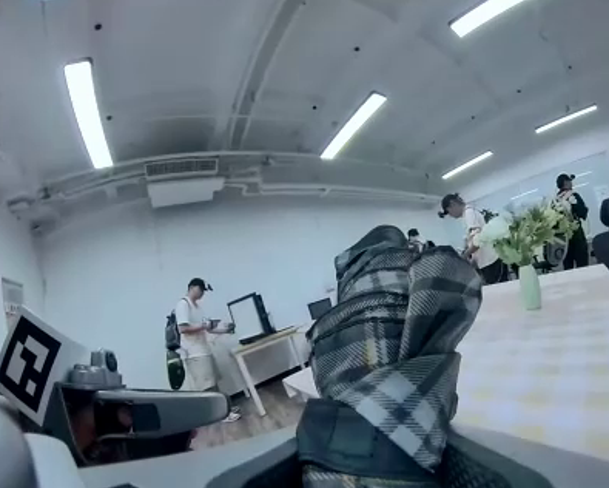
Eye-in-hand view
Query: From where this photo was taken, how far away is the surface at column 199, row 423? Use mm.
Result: 148 millimeters
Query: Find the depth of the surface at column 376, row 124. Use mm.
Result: 4454 millimeters
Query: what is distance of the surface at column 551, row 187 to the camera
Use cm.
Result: 362.6 centimeters
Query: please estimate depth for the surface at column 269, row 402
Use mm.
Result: 2555 millimeters
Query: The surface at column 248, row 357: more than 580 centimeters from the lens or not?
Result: No
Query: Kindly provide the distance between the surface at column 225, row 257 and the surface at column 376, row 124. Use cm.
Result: 369.4 centimeters
